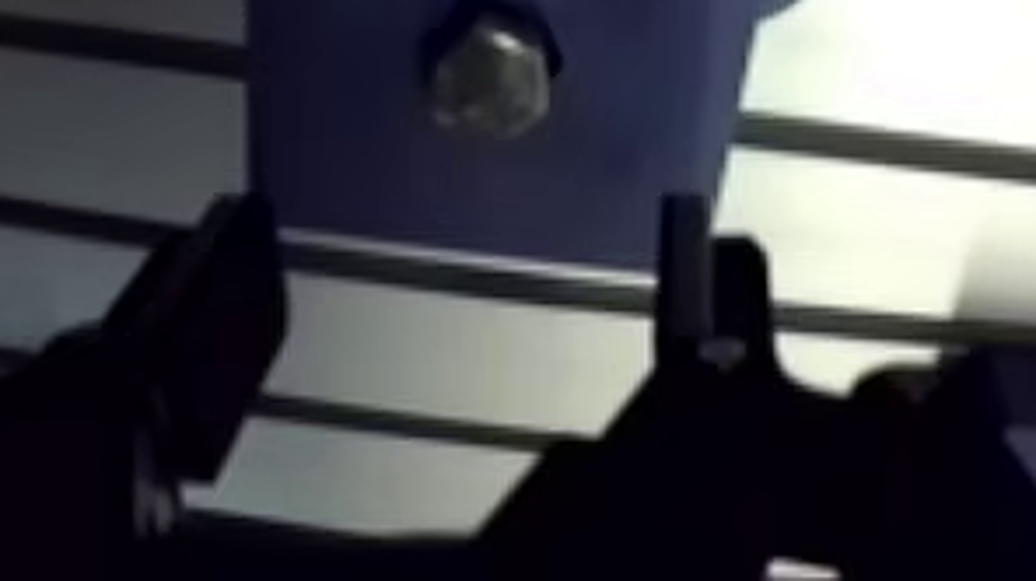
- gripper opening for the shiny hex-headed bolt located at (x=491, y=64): 1.8 cm
